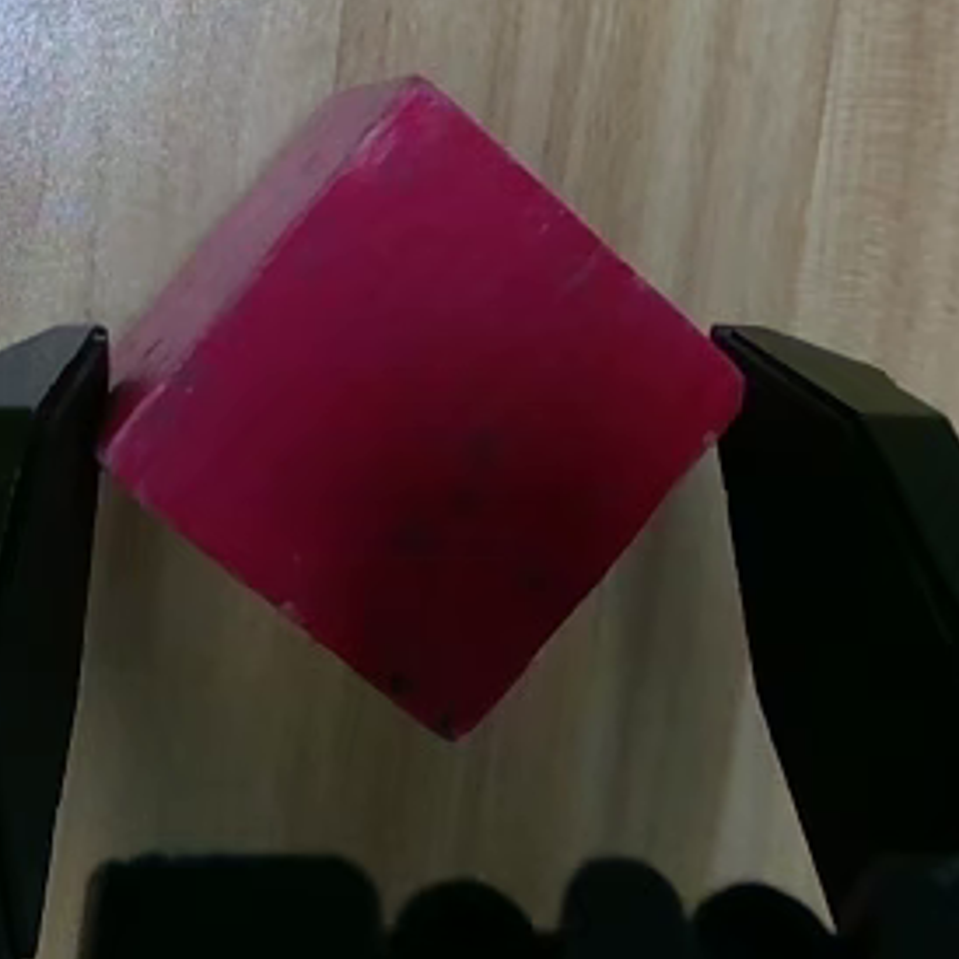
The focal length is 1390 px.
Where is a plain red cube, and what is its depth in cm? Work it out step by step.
Position in the image: (428, 411)
Edges: (252, 588), (568, 208)
Apparent size = √((568 − 252)² + (588 − 208)²) = 494 px
Physical size ≈ 4.0 cm
Depth = focal length × physical size / apparent size = 1390 × 4.0 / 494 = 11.3 cm
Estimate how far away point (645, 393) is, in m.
0.11
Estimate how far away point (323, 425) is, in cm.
10.9
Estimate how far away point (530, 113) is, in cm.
15.0
